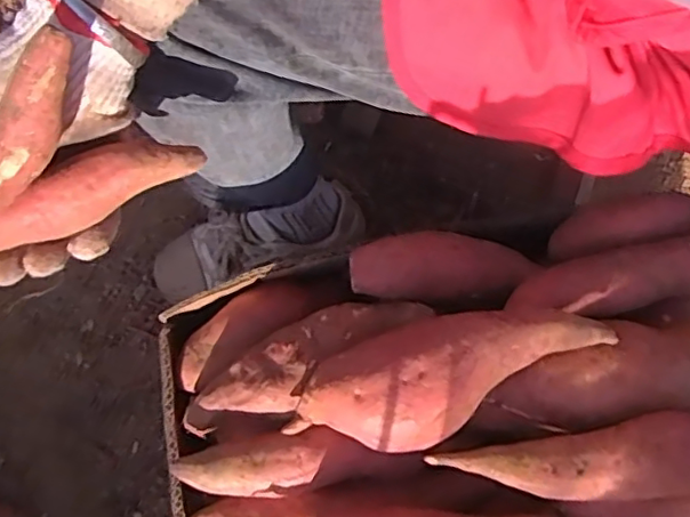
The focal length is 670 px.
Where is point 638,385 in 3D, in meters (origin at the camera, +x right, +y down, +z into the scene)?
(0.173, 0.074, 0.408)

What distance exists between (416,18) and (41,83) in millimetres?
202

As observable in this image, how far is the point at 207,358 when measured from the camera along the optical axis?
1.574 feet

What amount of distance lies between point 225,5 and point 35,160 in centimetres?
13.6

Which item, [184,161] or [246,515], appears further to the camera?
[246,515]

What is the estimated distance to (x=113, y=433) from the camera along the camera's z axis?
71.9cm

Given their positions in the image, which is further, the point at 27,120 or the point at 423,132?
the point at 423,132

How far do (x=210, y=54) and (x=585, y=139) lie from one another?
0.227 meters

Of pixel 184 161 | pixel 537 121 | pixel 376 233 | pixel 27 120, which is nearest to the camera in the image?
pixel 27 120

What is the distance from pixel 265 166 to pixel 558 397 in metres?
0.265

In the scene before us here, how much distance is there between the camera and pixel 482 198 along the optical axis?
76.8 centimetres

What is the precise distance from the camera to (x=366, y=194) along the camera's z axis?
0.772 meters

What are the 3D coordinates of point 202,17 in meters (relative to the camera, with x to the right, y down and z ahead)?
(-0.080, -0.136, 0.363)

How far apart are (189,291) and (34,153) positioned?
1.365ft

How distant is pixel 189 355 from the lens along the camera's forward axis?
48.0cm

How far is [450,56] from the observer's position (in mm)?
382

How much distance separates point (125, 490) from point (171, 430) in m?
0.298

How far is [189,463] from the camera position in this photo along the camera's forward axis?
433 millimetres

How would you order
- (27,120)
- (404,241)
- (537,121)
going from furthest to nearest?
(404,241) → (537,121) → (27,120)

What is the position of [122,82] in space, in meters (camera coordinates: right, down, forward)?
(-0.118, -0.093, 0.343)

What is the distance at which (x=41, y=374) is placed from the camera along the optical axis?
0.726 metres

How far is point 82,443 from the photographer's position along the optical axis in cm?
71.7

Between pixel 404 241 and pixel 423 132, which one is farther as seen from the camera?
pixel 423 132
